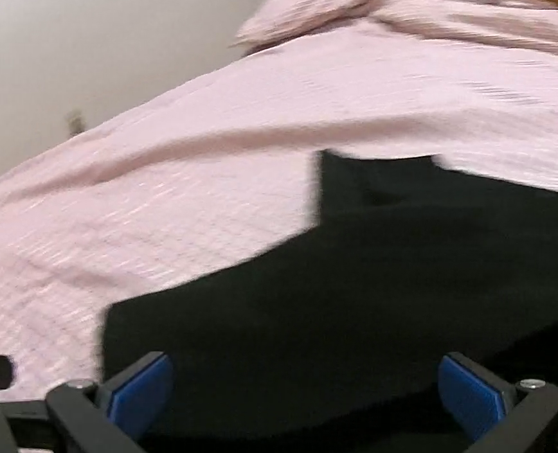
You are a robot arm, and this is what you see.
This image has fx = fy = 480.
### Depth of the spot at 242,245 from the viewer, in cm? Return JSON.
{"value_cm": 35.0}

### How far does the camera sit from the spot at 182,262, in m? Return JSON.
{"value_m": 0.344}

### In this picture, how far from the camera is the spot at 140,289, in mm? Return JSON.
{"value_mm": 322}

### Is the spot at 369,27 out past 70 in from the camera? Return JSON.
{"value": false}

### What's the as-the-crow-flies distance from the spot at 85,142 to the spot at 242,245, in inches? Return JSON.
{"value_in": 16.8}

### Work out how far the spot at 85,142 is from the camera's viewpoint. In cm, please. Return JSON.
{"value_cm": 66.0}

